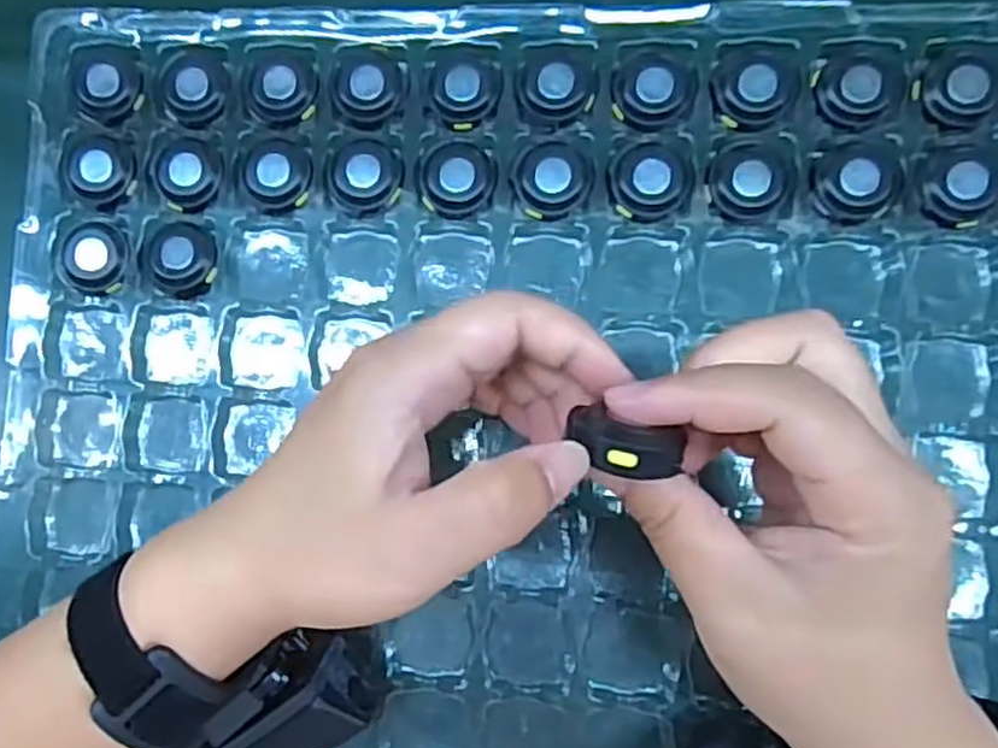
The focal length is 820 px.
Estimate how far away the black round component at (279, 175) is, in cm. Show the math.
Edge pixels: (237, 174), (312, 174)
True size ≈ 3.1 cm
Apparent size = 312 - 237 = 75 px
Distance = focal length * true size / apparent size = 820 * 3.1 / 75 = 33.9 cm
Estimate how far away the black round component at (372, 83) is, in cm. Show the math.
Edge pixels: (367, 48), (367, 126)
True size ≈ 3.2 cm
Apparent size = 126 - 48 = 78 px
Distance = focal length * true size / apparent size = 820 * 3.2 / 78 = 33.6 cm
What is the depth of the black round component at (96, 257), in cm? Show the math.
Edge pixels: (92, 222), (93, 293)
True size ≈ 3.0 cm
Apparent size = sqrt((93 - 92)^2 + (293 - 222)^2) = 71 px
Distance = focal length * true size / apparent size = 820 * 3.0 / 71 = 34.6 cm
